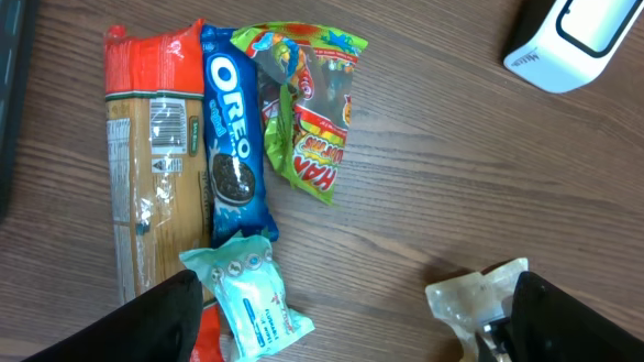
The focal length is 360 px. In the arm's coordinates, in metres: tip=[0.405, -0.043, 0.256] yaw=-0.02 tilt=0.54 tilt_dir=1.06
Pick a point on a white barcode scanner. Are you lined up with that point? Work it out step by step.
White barcode scanner: pixel (579, 14)
Where the gripper would land: (277, 202)
Error right in the picture ≈ 0.288 m
Error up in the picture ≈ 0.190 m
Picture right, in the arm's axes = (cos(yaw), sin(yaw)) = (cos(-0.02), sin(-0.02)) = (1.000, -0.020)
Picture up, in the arm's axes = (-sin(yaw), cos(yaw)) = (0.020, 1.000)
Move = error right * picture right + error up * picture up = 0.288 * (1.000, -0.020) + 0.190 * (0.020, 1.000) = (0.292, 0.184) m
Goal = tip + move = (0.405, -0.043) + (0.292, 0.184) = (0.697, 0.141) m
Length of the move = sqrt(0.292^2 + 0.184^2) = 0.345 m
Lined up (within 0.02 m)? 0.345 >= 0.02, so no
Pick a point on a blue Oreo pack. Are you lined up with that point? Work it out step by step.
Blue Oreo pack: pixel (231, 110)
Where the gripper would land: (277, 202)
Error right in the picture ≈ -0.043 m
Error up in the picture ≈ 0.082 m
Picture right, in the arm's axes = (cos(yaw), sin(yaw)) = (cos(-0.02), sin(-0.02)) = (1.000, -0.020)
Picture up, in the arm's axes = (-sin(yaw), cos(yaw)) = (0.020, 1.000)
Move = error right * picture right + error up * picture up = -0.043 * (1.000, -0.020) + 0.082 * (0.020, 1.000) = (-0.041, 0.083) m
Goal = tip + move = (0.405, -0.043) + (-0.041, 0.083) = (0.364, 0.040) m
Length of the move = sqrt((-0.041)^2 + 0.083^2) = 0.093 m
Lined up (within 0.02 m)? 0.093 >= 0.02, so no
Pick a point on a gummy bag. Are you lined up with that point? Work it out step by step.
Gummy bag: pixel (303, 54)
Where the gripper would land: (277, 202)
Error right in the picture ≈ 0.014 m
Error up in the picture ≈ 0.124 m
Picture right, in the arm's axes = (cos(yaw), sin(yaw)) = (cos(-0.02), sin(-0.02)) = (1.000, -0.020)
Picture up, in the arm's axes = (-sin(yaw), cos(yaw)) = (0.020, 1.000)
Move = error right * picture right + error up * picture up = 0.014 * (1.000, -0.020) + 0.124 * (0.020, 1.000) = (0.016, 0.124) m
Goal = tip + move = (0.405, -0.043) + (0.016, 0.124) = (0.421, 0.081) m
Length of the move = sqrt(0.016^2 + 0.124^2) = 0.125 m
Lined up (within 0.02 m)? 0.125 >= 0.02, so no
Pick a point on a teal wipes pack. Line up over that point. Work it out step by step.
Teal wipes pack: pixel (237, 272)
Where the gripper would land: (277, 202)
Error right in the picture ≈ -0.035 m
Error up in the picture ≈ -0.052 m
Picture right, in the arm's axes = (cos(yaw), sin(yaw)) = (cos(-0.02), sin(-0.02)) = (1.000, -0.020)
Picture up, in the arm's axes = (-sin(yaw), cos(yaw)) = (0.020, 1.000)
Move = error right * picture right + error up * picture up = -0.035 * (1.000, -0.020) + (-0.052) * (0.020, 1.000) = (-0.036, -0.051) m
Goal = tip + move = (0.405, -0.043) + (-0.036, -0.051) = (0.369, -0.094) m
Length of the move = sqrt((-0.036)^2 + (-0.051)^2) = 0.062 m
Lined up before the move (within 0.02 m)? 0.062 >= 0.02, so no
